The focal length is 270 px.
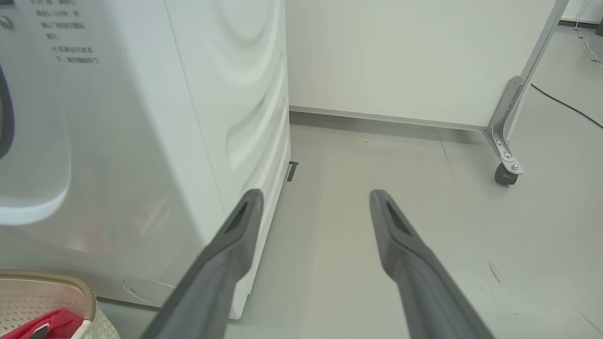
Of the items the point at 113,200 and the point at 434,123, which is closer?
the point at 113,200

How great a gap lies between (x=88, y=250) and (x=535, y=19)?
3.186 ft

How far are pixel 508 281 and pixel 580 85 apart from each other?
149.6 cm

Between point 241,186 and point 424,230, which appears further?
point 424,230

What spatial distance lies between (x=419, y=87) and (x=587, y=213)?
52.9cm

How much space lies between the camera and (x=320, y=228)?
1.989 feet

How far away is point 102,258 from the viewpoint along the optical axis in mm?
338

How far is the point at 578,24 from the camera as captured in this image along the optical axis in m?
2.575

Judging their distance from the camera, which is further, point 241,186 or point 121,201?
point 241,186

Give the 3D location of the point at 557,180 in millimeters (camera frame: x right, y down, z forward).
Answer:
(717, 28, 740)

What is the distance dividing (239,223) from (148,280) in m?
0.364

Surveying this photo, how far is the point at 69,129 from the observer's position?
20.7 cm

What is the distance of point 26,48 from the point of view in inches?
7.52

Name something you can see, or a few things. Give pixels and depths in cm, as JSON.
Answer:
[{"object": "machine", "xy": [145, 140], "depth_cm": 20.5}, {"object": "caster", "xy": [502, 173], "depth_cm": 70.3}, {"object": "white panel", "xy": [423, 44], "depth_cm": 70.5}]

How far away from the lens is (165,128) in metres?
0.207

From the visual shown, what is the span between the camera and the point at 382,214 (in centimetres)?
9.9

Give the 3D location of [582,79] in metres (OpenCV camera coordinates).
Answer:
(1.517, -0.490, 1.442)

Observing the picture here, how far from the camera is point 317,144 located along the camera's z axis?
0.870 m
